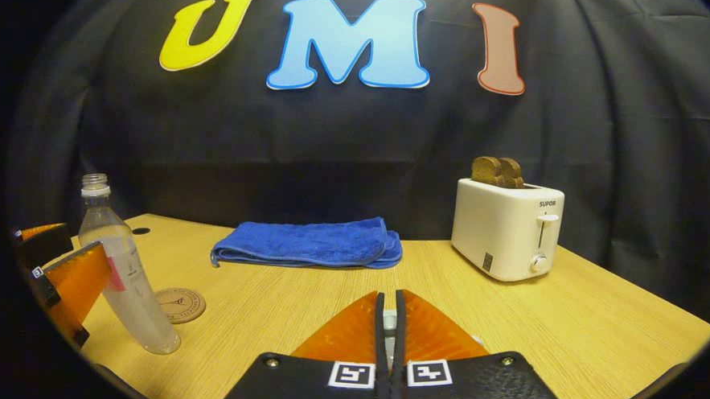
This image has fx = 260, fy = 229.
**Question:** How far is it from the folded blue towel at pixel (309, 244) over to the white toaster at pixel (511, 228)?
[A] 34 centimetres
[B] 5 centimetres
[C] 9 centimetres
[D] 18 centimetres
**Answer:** A

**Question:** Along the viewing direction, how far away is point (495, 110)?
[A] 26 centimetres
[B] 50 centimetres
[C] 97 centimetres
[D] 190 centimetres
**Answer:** B

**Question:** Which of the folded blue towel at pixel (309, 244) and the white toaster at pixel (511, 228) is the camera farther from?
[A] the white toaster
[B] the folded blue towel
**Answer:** B

